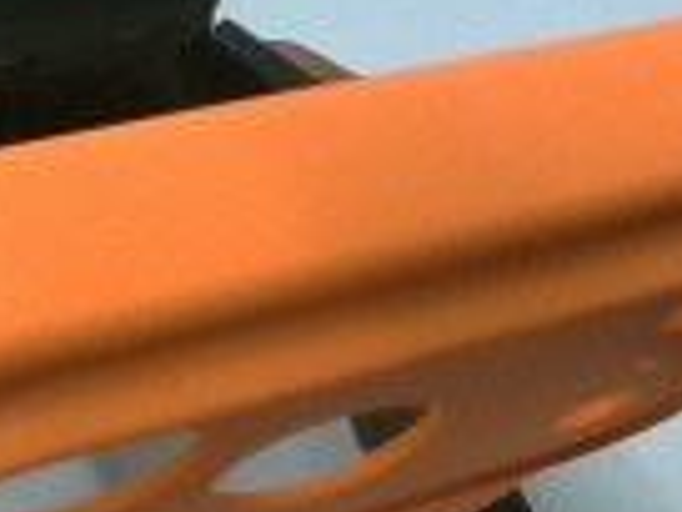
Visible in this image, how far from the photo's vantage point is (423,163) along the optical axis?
6.1cm

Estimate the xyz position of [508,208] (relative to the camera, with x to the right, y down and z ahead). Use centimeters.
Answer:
(0.9, -0.3, 6.2)

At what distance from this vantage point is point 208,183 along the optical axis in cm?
5.8

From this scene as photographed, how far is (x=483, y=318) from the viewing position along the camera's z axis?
0.06 metres

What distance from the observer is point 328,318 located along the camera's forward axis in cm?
6.0

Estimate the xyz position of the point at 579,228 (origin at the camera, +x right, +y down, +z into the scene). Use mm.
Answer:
(13, -2, 64)

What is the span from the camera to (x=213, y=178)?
0.190 ft

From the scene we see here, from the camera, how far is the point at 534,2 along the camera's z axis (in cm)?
45.6

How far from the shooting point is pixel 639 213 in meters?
0.07

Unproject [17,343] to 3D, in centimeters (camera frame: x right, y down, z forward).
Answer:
(-1.6, 0.4, 5.3)

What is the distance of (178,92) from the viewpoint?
0.18 m

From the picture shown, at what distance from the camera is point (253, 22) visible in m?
0.47
